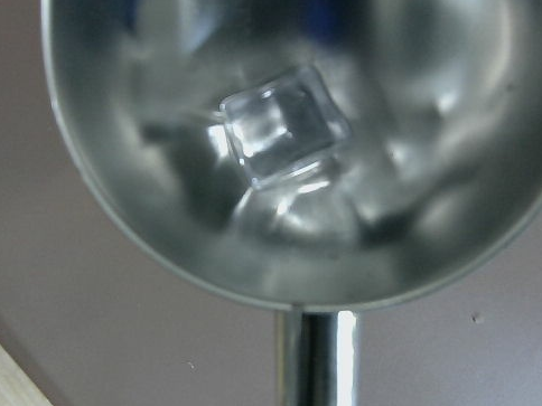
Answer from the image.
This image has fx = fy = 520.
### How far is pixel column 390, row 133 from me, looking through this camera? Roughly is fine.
approximately 12 cm

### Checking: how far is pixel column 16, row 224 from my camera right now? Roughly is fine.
approximately 32 cm

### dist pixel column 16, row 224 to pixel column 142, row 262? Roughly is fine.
approximately 8 cm

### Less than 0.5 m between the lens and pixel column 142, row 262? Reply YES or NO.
YES

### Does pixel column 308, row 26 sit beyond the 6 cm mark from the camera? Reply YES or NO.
YES

